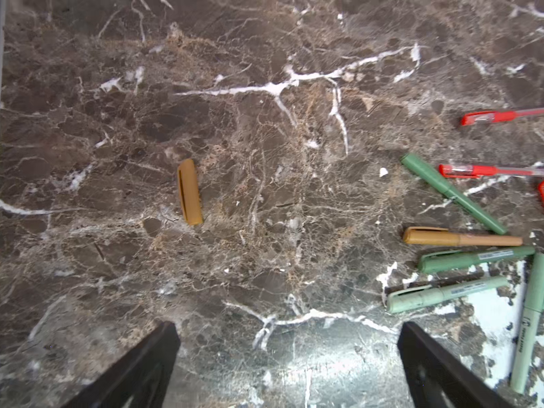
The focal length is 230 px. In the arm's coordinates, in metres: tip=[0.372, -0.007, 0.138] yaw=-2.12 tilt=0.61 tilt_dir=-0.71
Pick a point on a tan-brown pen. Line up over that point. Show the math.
Tan-brown pen: pixel (429, 235)
Where the gripper would land: (268, 279)
Error right in the image: about 0.166 m
Error up in the image: about 0.039 m
Image right, in the arm's axes = (cos(yaw), sin(yaw)) = (cos(-2.12), sin(-2.12)) = (-0.522, -0.853)
Image up, in the arm's axes = (-sin(yaw), cos(yaw)) = (0.853, -0.522)
Move = error right * image right + error up * image up = 0.166 * (-0.522, -0.853) + 0.039 * (0.853, -0.522) = (-0.053, -0.162) m
Goal = tip + move = (0.372, -0.007) + (-0.053, -0.162) = (0.319, -0.169) m
Distance to move = sqrt((-0.053)^2 + (-0.162)^2) = 0.170 m
Already lined up (within 0.02 m)? 0.170 >= 0.02, so no
